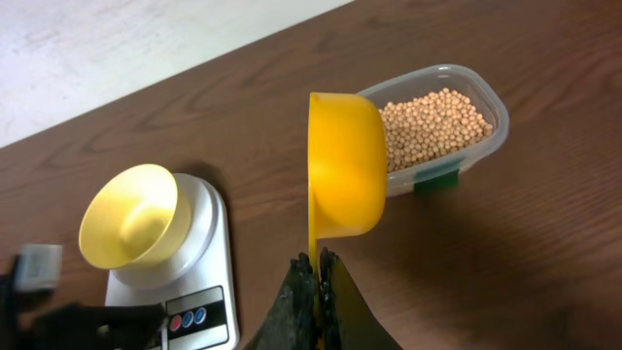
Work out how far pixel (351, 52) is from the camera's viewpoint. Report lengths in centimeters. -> About 49.1 cm.
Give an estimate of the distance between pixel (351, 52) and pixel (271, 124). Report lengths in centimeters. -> Estimated: 17.2 cm.
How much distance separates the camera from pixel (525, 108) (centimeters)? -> Around 36.0 cm.
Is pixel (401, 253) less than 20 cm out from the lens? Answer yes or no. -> No
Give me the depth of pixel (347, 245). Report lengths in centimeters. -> It's about 33.4 cm away.
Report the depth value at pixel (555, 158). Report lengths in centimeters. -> Looks like 32.1 cm.
